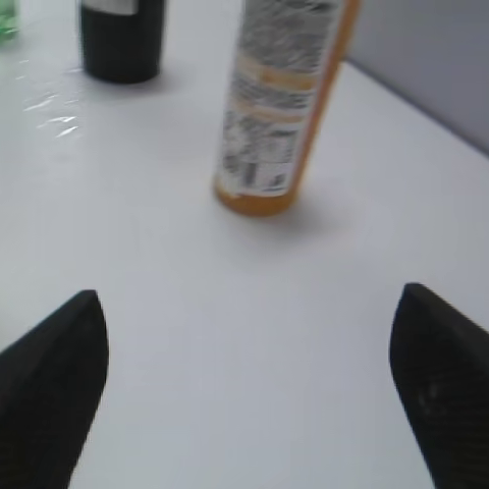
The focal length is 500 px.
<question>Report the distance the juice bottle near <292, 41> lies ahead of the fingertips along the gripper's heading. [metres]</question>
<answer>Still 0.130 metres.</answer>
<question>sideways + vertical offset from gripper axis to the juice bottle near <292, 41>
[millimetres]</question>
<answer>Shift 20 millimetres right and 56 millimetres up.</answer>
